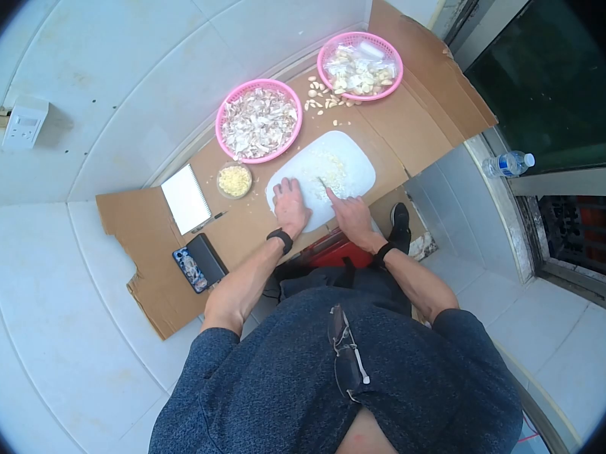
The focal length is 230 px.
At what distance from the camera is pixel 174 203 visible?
713 millimetres

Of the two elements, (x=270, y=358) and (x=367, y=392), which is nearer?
(x=367, y=392)

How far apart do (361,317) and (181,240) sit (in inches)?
26.02

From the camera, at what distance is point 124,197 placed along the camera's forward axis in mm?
582

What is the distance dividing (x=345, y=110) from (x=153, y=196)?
0.688 m

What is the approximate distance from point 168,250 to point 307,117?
0.596 metres

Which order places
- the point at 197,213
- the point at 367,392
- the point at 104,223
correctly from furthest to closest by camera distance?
1. the point at 197,213
2. the point at 104,223
3. the point at 367,392

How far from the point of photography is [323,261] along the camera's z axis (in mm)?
963

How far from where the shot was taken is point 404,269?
467mm

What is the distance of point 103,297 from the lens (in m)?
0.388

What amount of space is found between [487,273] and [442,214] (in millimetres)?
389

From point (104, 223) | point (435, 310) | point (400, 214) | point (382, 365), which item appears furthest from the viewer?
point (400, 214)

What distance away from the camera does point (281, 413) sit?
0.525 feet

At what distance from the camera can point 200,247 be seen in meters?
0.704

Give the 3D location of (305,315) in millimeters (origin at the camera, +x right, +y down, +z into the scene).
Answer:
(5, 142, 353)

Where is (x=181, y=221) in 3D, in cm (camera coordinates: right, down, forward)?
(-41.1, -2.0, 71.6)

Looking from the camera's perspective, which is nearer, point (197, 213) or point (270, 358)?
point (270, 358)

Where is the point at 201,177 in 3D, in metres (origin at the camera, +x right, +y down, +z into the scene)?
(-0.330, -0.166, 0.700)

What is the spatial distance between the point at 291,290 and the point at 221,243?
0.981 ft

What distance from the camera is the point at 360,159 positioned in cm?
64.1

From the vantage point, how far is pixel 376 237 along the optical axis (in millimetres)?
560

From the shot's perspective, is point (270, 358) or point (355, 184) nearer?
point (270, 358)

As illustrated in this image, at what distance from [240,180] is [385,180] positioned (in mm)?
414
